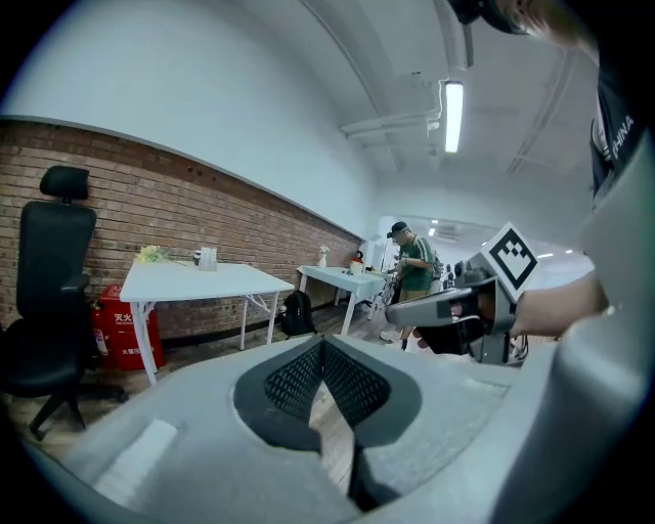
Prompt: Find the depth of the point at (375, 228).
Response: 3.34 meters

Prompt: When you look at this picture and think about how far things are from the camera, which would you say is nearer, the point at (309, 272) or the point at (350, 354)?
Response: the point at (350, 354)

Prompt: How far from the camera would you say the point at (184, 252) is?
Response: 0.87 meters

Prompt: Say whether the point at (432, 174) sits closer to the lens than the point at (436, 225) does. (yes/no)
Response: yes

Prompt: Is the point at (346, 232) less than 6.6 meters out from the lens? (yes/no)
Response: yes

